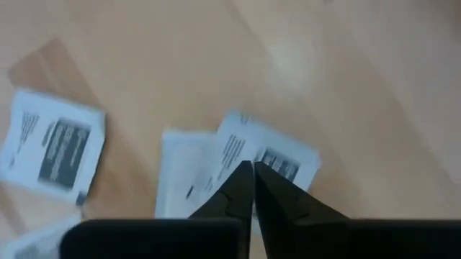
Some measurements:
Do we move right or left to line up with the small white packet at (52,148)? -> Left.
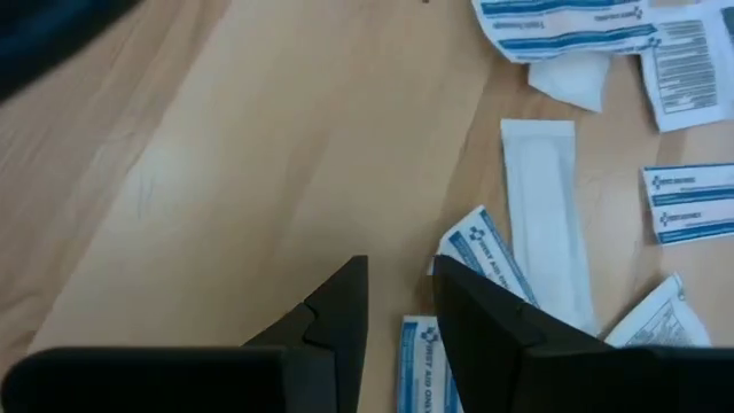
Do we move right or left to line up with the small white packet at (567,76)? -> Right.
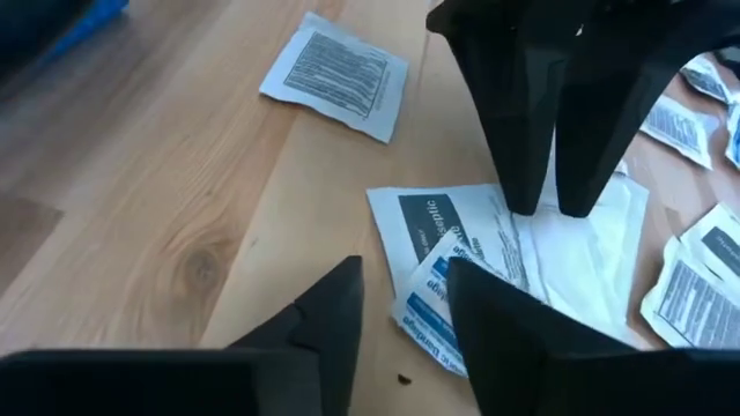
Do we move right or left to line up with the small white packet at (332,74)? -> Left.
